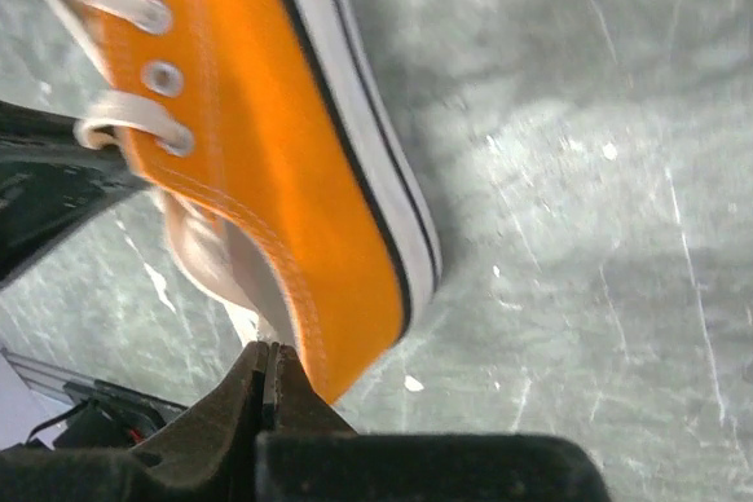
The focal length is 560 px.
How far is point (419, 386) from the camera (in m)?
0.258
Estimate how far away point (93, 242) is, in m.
0.380
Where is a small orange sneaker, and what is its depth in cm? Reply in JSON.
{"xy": [241, 111], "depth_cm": 15.6}
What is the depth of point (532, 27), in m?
0.141
